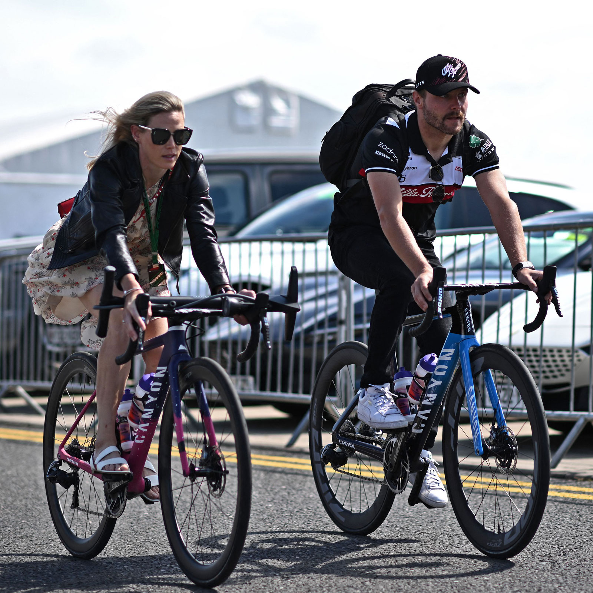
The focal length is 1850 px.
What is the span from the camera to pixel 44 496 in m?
10.2

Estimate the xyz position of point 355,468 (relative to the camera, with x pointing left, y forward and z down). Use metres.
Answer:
(-0.27, 8.51, 0.79)

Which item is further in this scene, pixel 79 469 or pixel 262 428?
pixel 262 428

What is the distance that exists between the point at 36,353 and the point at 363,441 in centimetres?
991

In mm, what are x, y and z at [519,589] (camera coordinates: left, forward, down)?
(-774, 6422, 1018)

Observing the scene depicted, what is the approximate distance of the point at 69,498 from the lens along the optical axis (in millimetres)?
8141

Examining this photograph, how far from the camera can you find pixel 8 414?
17703 mm

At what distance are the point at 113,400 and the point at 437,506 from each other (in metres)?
1.38

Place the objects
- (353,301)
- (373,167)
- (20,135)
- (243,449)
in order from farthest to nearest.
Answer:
(20,135), (353,301), (373,167), (243,449)

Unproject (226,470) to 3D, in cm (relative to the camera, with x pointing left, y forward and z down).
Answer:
(25, 657, 62)

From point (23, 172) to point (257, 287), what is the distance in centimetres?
4224

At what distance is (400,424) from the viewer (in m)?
7.53

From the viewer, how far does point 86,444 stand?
788 cm

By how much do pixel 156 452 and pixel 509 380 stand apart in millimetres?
6785

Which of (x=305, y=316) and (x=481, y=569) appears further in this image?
(x=305, y=316)

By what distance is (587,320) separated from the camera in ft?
39.8

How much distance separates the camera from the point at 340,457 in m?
8.52

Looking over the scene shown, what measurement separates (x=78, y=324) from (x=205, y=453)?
950 centimetres

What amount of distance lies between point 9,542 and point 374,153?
2451mm

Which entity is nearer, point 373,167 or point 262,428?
point 373,167

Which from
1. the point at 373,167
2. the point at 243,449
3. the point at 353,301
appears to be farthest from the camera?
the point at 353,301

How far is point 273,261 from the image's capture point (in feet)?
48.9

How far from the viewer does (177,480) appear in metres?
6.94
